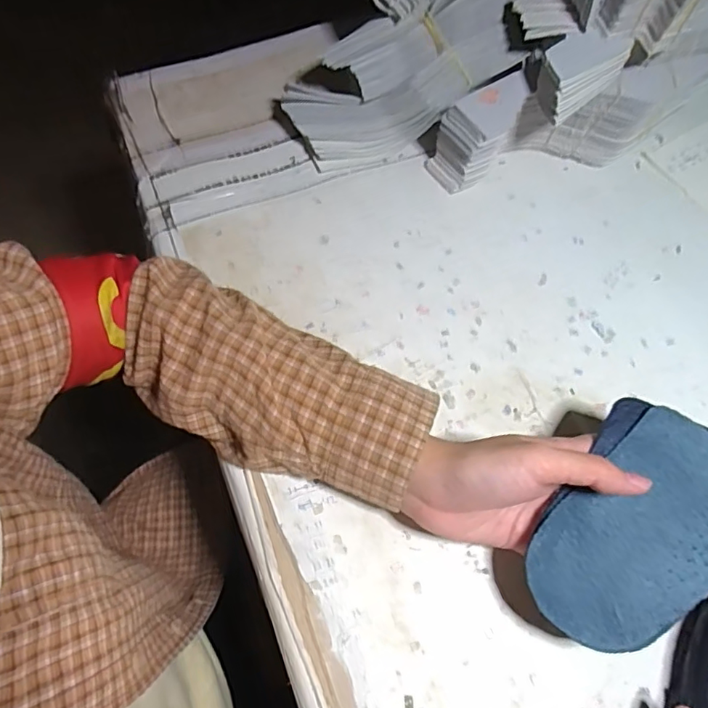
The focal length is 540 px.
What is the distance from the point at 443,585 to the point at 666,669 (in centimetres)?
12.8

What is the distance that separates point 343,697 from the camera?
0.294m

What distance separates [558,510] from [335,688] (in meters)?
0.155

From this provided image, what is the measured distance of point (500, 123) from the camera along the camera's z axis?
406 mm

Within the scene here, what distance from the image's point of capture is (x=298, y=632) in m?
0.304

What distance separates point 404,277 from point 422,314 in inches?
1.35

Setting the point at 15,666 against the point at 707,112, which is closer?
the point at 15,666

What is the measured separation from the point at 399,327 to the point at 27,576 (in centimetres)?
27.6

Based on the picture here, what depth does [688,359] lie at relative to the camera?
408 millimetres

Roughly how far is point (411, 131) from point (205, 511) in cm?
39.7

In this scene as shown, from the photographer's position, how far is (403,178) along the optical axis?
0.461 m

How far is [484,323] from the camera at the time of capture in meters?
0.405

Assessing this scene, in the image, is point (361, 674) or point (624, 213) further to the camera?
point (624, 213)

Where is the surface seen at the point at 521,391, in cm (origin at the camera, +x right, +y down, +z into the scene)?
(11.4, 2.5, 38.5)

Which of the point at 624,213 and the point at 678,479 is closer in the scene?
the point at 678,479

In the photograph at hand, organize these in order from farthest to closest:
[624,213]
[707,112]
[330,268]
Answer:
[707,112] > [624,213] > [330,268]

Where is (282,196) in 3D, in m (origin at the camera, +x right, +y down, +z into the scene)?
(-0.061, -0.132, 0.445)

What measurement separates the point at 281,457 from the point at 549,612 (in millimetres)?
160

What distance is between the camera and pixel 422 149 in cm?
47.8

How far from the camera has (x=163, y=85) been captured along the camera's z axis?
501 millimetres

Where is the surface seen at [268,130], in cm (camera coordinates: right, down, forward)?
(-7.8, -20.1, 47.4)

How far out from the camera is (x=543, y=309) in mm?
414

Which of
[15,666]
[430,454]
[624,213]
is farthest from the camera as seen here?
[624,213]
